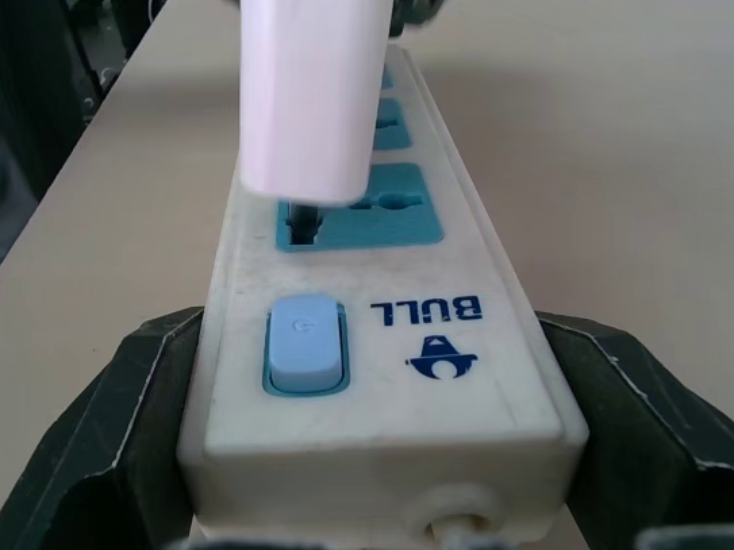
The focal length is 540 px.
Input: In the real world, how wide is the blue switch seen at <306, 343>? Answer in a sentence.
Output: It's about 0.4 inches across.
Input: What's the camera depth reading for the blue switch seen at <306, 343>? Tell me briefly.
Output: 3.0 inches from the camera.
